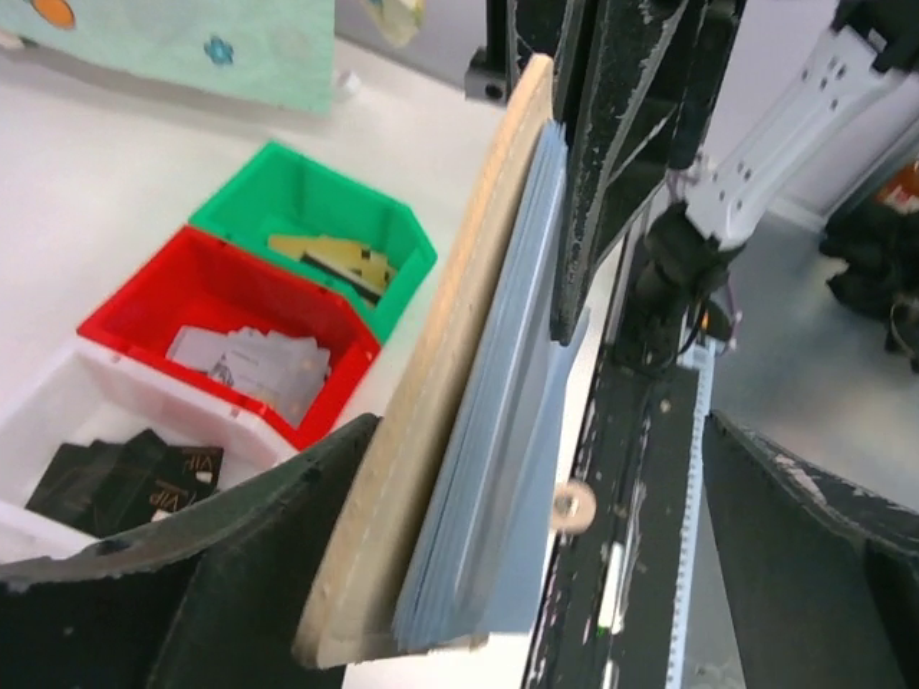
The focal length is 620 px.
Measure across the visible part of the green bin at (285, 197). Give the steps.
Actual span ≈ 18.3 cm
Edge pixels: (235, 175), (417, 288)
Span in pixels = sqrt((417 - 235)^2 + (288 - 175)^2) = 214 px
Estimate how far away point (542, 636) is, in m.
0.494
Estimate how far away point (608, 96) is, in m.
0.142
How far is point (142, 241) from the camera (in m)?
0.561
